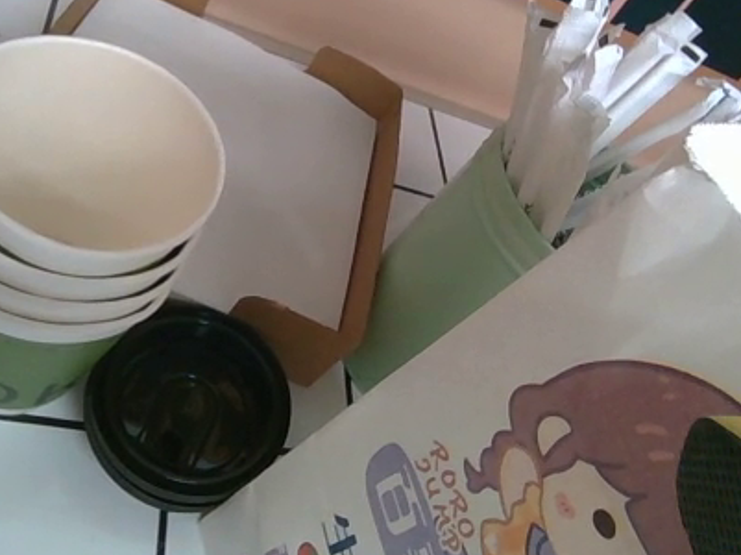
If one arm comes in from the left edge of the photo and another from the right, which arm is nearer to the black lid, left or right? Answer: left
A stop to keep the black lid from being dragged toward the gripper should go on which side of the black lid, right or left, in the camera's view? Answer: right
